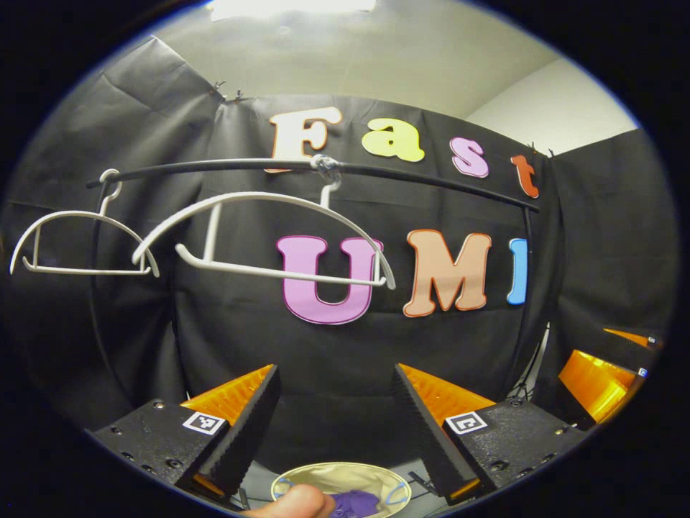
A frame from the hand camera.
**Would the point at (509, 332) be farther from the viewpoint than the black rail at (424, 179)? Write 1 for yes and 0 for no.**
1

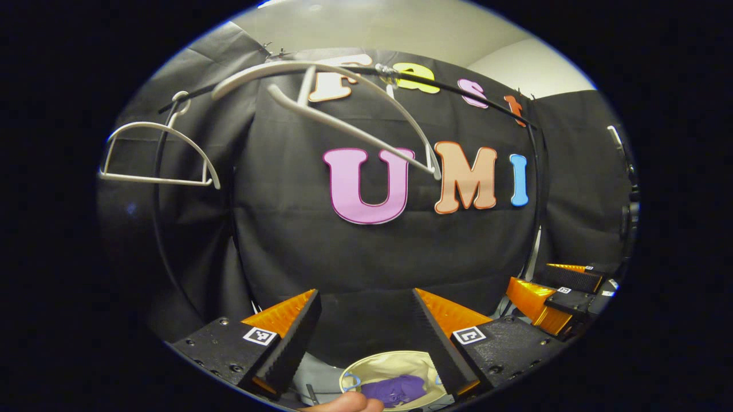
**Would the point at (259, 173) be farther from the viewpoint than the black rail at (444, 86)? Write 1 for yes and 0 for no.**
1

